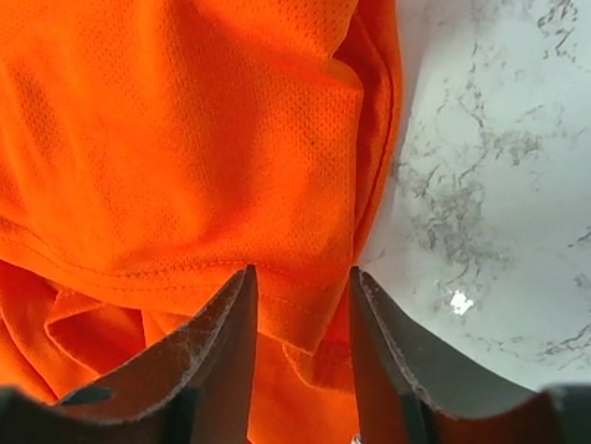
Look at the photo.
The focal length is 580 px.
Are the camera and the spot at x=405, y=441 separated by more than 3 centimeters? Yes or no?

Yes.

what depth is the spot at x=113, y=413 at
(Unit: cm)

The range from the camera to the spot at x=113, y=413 is 6.7 centimeters.

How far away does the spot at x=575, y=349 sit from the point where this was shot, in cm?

The spot at x=575, y=349 appears at a camera distance of 15.2 centimeters.

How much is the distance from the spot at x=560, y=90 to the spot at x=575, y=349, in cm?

The distance separating the spot at x=560, y=90 and the spot at x=575, y=349 is roughly 6.9 centimeters.

